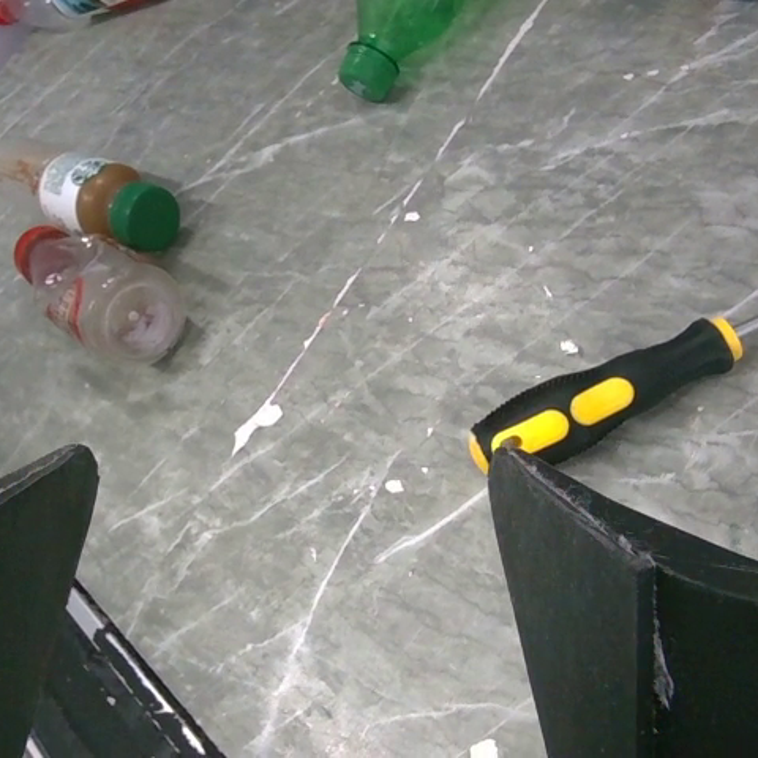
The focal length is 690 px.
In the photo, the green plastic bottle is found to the right of the gripper.
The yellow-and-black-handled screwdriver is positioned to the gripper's right.
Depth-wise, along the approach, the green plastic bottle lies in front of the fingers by 0.303 m.
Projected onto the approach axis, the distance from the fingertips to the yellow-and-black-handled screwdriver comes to 0.069 m.
